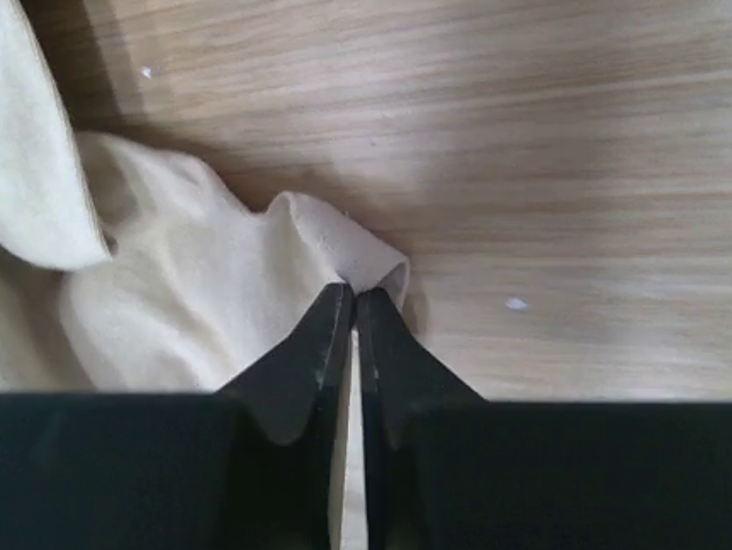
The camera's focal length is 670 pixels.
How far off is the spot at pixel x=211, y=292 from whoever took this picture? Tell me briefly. Approximately 7 inches.
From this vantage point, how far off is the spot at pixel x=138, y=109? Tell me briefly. I'd say 6 inches.
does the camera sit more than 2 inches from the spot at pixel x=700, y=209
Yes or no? yes
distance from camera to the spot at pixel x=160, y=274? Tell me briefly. It's 7 inches away.
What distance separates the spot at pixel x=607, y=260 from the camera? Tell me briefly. Its depth is about 5 inches.
